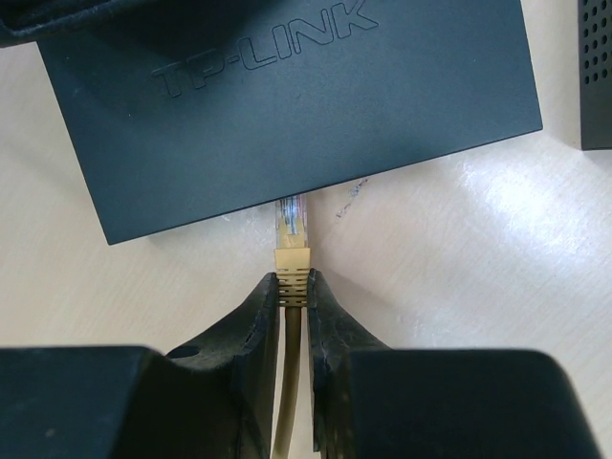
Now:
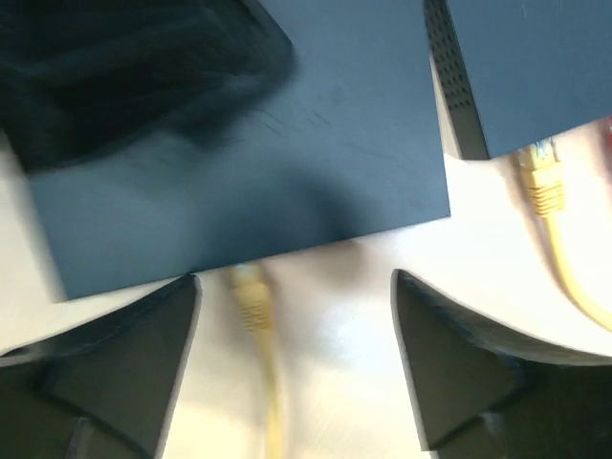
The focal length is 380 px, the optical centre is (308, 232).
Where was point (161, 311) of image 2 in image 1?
on the gripper
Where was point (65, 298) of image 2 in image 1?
moved
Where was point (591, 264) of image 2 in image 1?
out of view
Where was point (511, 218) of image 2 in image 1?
out of view
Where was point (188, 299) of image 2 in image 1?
on the gripper
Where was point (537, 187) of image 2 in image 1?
out of view
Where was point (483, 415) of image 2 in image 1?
on the gripper
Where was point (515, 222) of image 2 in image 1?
out of view
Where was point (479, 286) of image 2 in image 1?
out of view
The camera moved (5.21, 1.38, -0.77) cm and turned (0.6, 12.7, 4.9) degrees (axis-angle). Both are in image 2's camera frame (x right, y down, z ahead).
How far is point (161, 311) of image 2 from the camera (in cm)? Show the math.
In image 1: it moves with the camera, so can't triangulate
Depth by eye ≈ 11.5 cm
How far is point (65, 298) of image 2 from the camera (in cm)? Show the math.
In image 1: it moved, so can't triangulate
Depth by eye ≈ 14.2 cm
